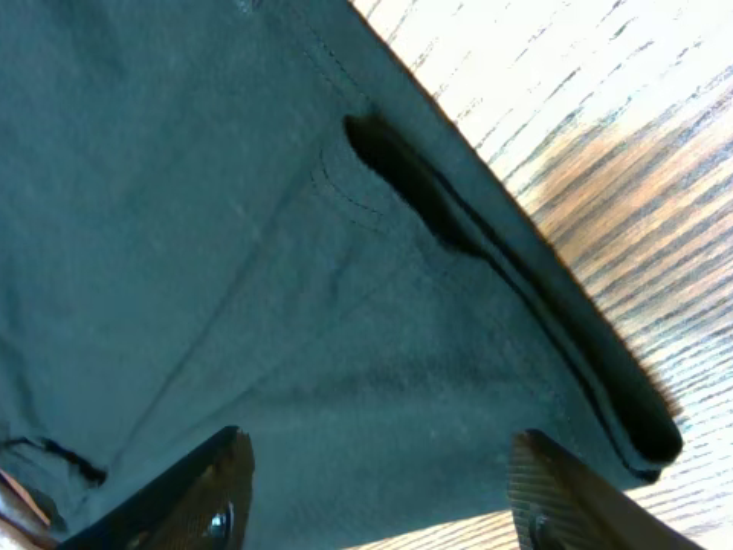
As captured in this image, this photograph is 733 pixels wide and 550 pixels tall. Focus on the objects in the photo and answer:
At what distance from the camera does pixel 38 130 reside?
0.226 metres

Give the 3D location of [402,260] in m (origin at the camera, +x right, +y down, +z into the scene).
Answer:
(0.011, -0.004, 0.151)

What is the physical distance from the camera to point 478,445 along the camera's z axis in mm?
164

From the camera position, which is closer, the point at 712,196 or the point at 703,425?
the point at 712,196

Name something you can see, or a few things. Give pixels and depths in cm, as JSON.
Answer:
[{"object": "folded black cloth", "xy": [202, 229], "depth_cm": 19.4}]

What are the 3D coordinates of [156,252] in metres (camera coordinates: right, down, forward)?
(-0.092, -0.010, 0.218)

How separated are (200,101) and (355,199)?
6.6cm

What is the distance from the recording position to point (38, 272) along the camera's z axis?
0.292 metres

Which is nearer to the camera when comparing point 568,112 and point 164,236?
point 568,112

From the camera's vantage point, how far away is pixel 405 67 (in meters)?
0.128

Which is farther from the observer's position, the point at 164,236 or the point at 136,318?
the point at 136,318

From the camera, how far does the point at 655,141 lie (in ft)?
0.339

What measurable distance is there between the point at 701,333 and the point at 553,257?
38mm

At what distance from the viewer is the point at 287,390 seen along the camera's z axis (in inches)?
7.93

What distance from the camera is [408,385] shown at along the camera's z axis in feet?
0.536

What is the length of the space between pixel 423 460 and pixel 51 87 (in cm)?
21.3

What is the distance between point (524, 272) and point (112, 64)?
163 millimetres

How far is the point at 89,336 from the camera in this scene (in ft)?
0.958
